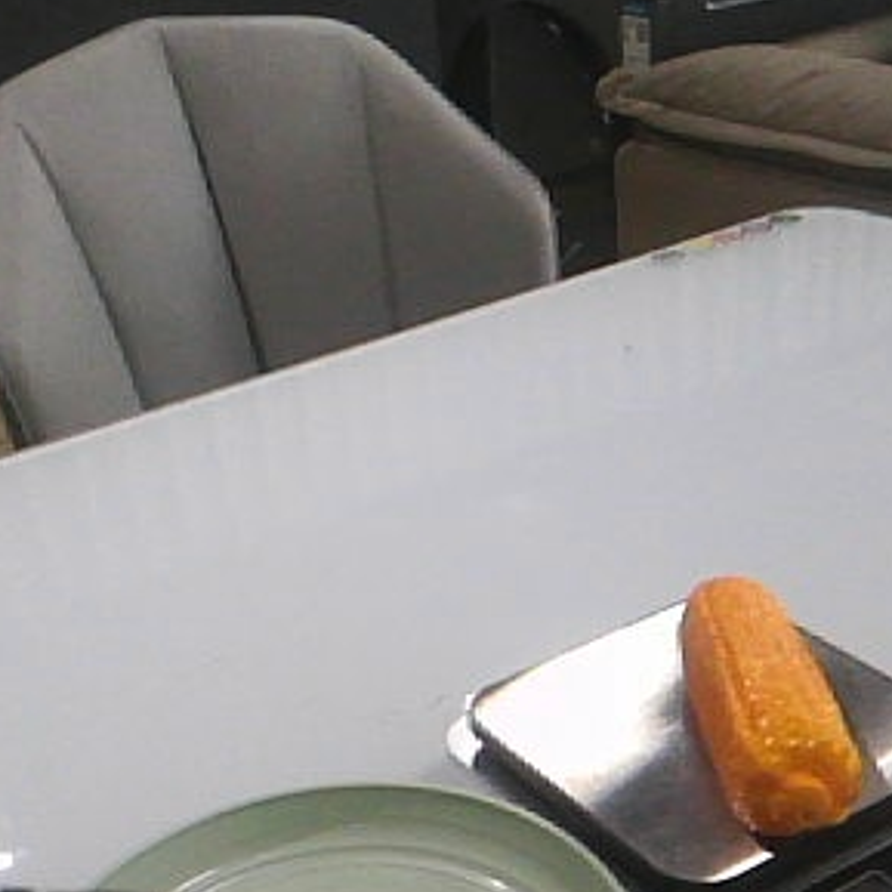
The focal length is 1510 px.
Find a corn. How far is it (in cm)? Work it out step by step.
Position in the image: (770, 723)
Opposite edges: (698, 732), (826, 678)
Size in the image = sqrt((826 - 698)**2 + (732 - 678)**2) = 139 px
Physical size ~ 4.6 cm
Distance = focal length * physical size / size in the image = 1510 * 4.6 / 139 = 50.0 cm
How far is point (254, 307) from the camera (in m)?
1.290
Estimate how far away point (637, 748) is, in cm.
53.6
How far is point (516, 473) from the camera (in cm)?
82.4
